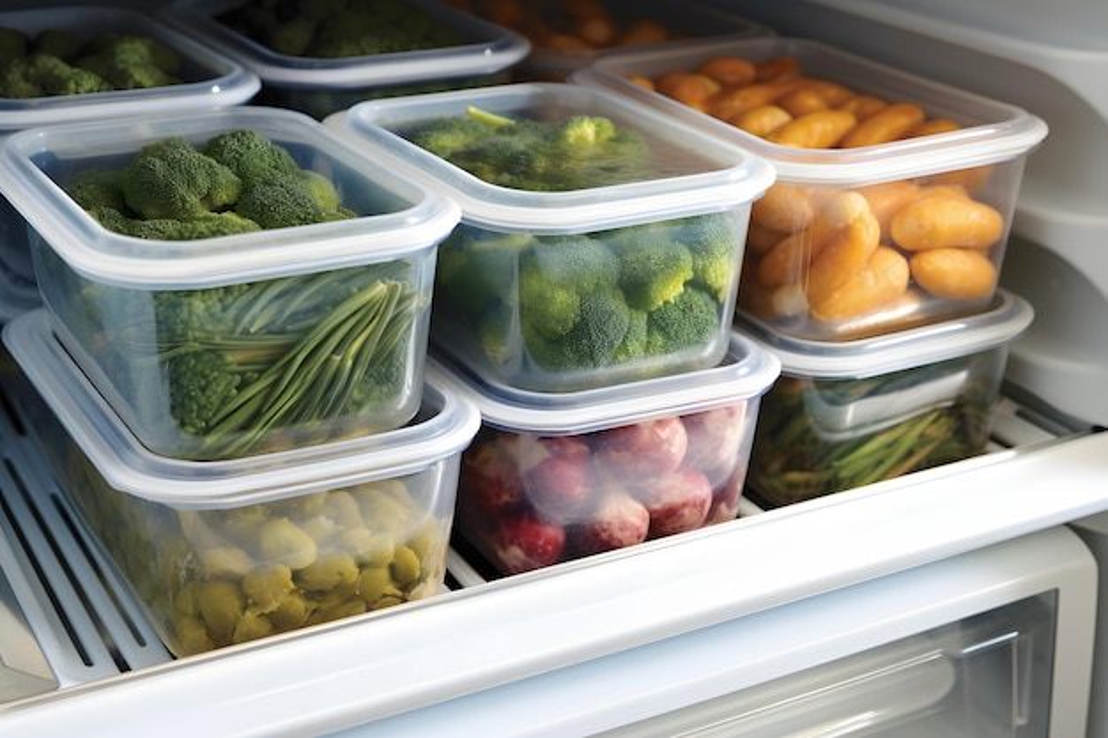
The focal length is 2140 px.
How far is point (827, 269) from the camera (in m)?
0.90
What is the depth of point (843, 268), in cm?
89.6
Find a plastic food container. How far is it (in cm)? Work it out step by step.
Pixel: (854, 186)
Edge pixels: (630, 52), (999, 268)
Apparent span = sqrt((999 - 630)^2 + (268 - 52)^2) = 428 px
True span ≈ 18.2 cm
Distance from the camera = focal length * true span / apparent span = 2140 * 18.2 / 428 = 91.0 cm
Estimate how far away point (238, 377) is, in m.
0.76
